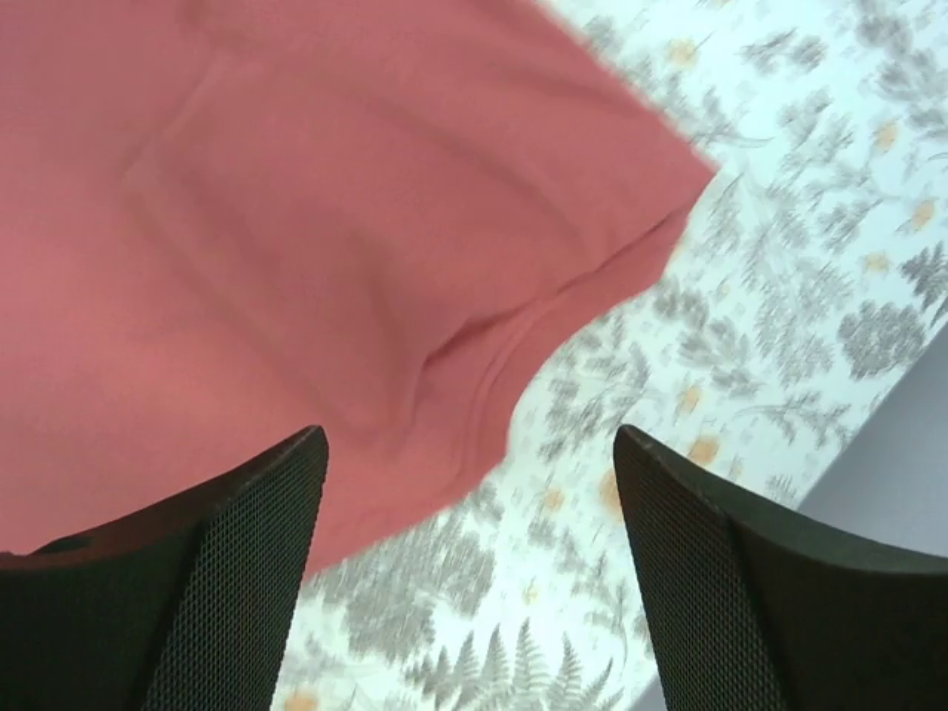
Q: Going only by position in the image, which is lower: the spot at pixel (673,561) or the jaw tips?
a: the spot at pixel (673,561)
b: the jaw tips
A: a
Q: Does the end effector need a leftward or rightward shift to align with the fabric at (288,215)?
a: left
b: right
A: a
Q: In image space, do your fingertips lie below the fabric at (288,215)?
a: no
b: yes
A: b
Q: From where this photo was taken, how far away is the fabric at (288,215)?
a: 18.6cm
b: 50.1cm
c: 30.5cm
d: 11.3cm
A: c
